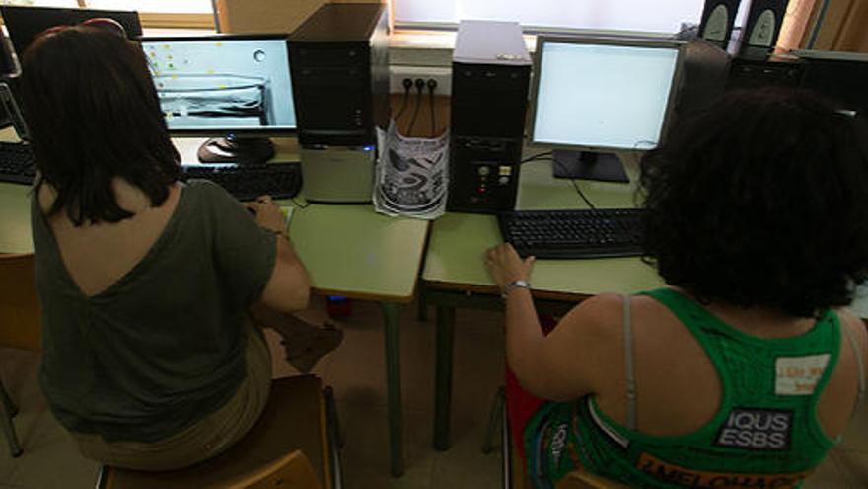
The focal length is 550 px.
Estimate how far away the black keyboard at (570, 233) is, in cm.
132.8
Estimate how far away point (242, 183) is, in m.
1.525
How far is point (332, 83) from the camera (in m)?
1.301
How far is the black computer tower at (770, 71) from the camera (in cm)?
137.1
